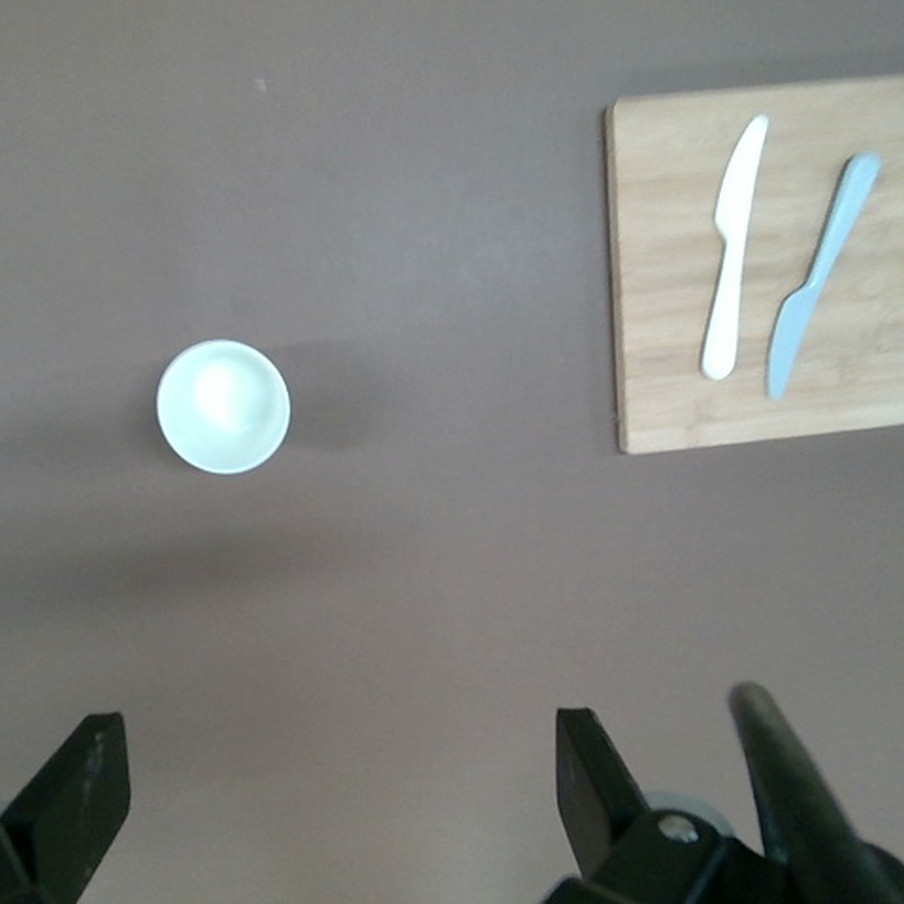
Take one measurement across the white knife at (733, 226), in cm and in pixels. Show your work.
True span: about 16.8 cm
Opposite edges: (712, 379), (747, 127)
Apparent span = sqrt((747 - 712)^2 + (379 - 127)^2) = 254 px
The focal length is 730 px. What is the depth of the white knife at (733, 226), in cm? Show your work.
Distance = focal length * true span / apparent span = 730 * 16.8 / 254 = 48.3 cm
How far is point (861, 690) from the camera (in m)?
0.584
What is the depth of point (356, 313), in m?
0.498
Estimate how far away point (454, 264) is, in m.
0.497
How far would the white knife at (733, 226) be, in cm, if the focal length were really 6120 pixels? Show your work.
Distance = focal length * true span / apparent span = 6120 * 16.8 / 254 = 404.8 cm
